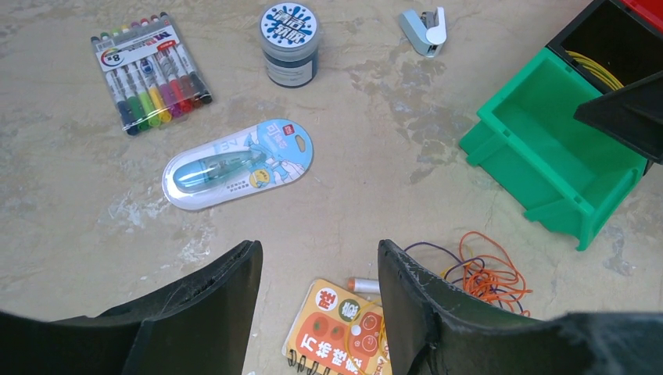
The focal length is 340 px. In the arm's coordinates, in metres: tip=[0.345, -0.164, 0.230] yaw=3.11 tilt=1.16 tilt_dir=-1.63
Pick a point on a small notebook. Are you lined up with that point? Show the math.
Small notebook: at (316, 353)
Spot straight below the gripper: (315, 280)
Error right in the picture ≈ 0.002 m
Error up in the picture ≈ -0.068 m
Picture right, in the arm's axes = (cos(yaw), sin(yaw)) = (cos(3.11), sin(3.11)) = (-1.000, 0.032)
Picture up, in the arm's axes = (-sin(yaw), cos(yaw)) = (-0.032, -1.000)
Move = error right * picture right + error up * picture up = 0.002 * (-1.000, 0.032) + (-0.068) * (-0.032, -1.000) = (0.000, 0.068) m
Target = tip + move = (0.345, -0.164) + (0.000, 0.068) = (0.345, -0.096) m
Distance to move = sqrt(0.000^2 + 0.068^2) = 0.068 m
Lined up (within 0.02 m)? 0.068 >= 0.02, so no
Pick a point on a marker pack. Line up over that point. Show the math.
Marker pack: at (157, 87)
Spot straight below the gripper: (315, 280)
Error right in the picture ≈ -0.187 m
Error up in the picture ≈ 0.211 m
Picture right, in the arm's axes = (cos(yaw), sin(yaw)) = (cos(3.11), sin(3.11)) = (-1.000, 0.032)
Picture up, in the arm's axes = (-sin(yaw), cos(yaw)) = (-0.032, -1.000)
Move = error right * picture right + error up * picture up = -0.187 * (-1.000, 0.032) + 0.211 * (-0.032, -1.000) = (0.180, -0.217) m
Target = tip + move = (0.345, -0.164) + (0.180, -0.217) = (0.525, -0.381) m
Distance to move = sqrt(0.180^2 + (-0.217)^2) = 0.282 m
Already lined up (within 0.02 m)? 0.282 >= 0.02, so no
